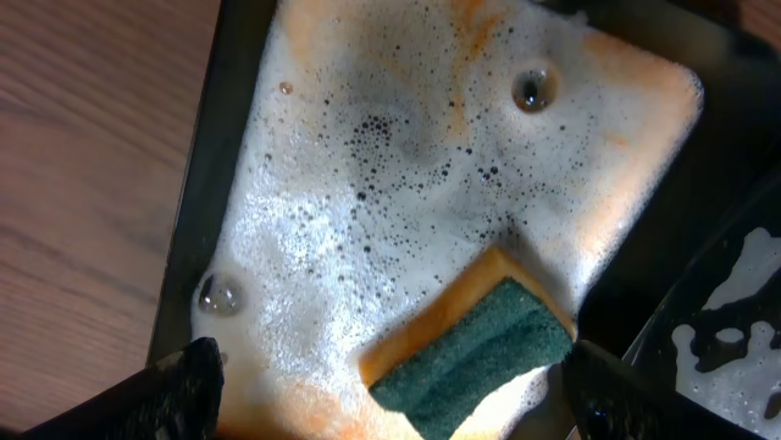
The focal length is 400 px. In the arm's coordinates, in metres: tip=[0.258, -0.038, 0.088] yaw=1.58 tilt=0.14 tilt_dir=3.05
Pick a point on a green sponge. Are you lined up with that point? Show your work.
Green sponge: at (480, 348)
Where the gripper would land: (389, 230)
Offset right in the image ~ 0.040 m
Offset up in the image ~ -0.046 m
Image right, in the arm's axes = (cos(yaw), sin(yaw)) = (cos(1.58), sin(1.58)) = (-0.009, 1.000)
Image up, in the arm's axes = (-sin(yaw), cos(yaw)) = (-1.000, -0.009)
Move = offset right * image right + offset up * image up = 0.040 * (-0.009, 1.000) + (-0.046) * (-1.000, -0.009) = (0.046, 0.040) m
Target = tip + move = (0.258, -0.038) + (0.046, 0.040) = (0.304, 0.002) m
Length of the move = sqrt(0.046**2 + 0.040**2) = 0.061 m
Lined up (within 0.02 m)? 0.061 >= 0.02, so no
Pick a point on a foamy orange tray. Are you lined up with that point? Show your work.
Foamy orange tray: at (365, 183)
Where the gripper would land: (389, 230)
Offset right in the image ~ -0.011 m
Offset up in the image ~ 0.022 m
Image right, in the arm's axes = (cos(yaw), sin(yaw)) = (cos(1.58), sin(1.58)) = (-0.009, 1.000)
Image up, in the arm's axes = (-sin(yaw), cos(yaw)) = (-1.000, -0.009)
Move = offset right * image right + offset up * image up = -0.011 * (-0.009, 1.000) + 0.022 * (-1.000, -0.009) = (-0.022, -0.011) m
Target = tip + move = (0.258, -0.038) + (-0.022, -0.011) = (0.236, -0.049) m
Length of the move = sqrt((-0.022)**2 + (-0.011)**2) = 0.025 m
Lined up (within 0.02 m)? 0.025 >= 0.02, so no
